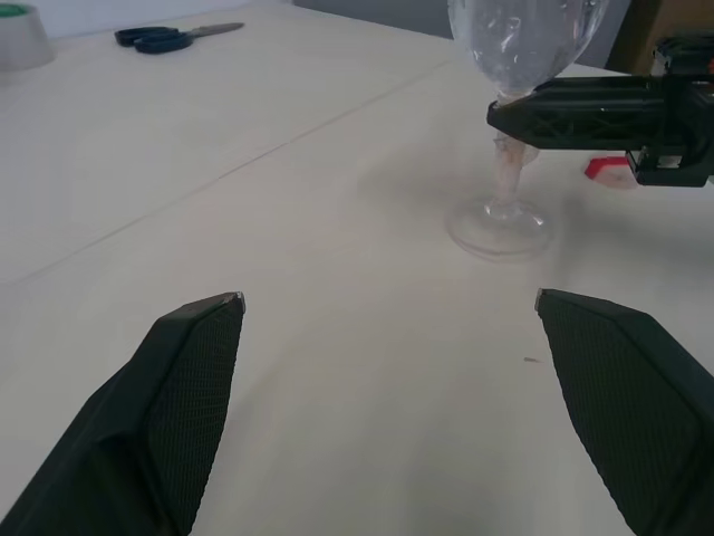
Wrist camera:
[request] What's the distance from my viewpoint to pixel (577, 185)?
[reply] About 31.6 centimeters.
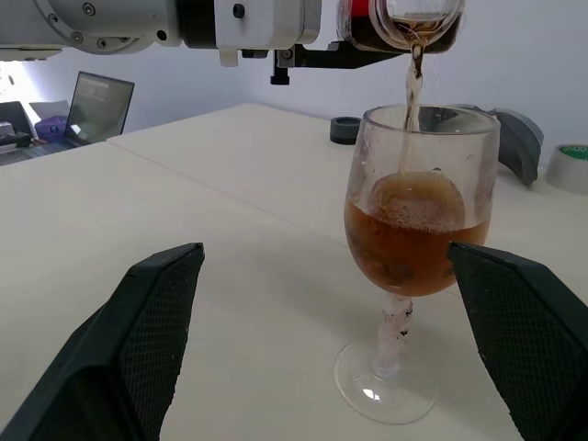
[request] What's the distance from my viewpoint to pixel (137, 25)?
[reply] About 19.7 centimeters.
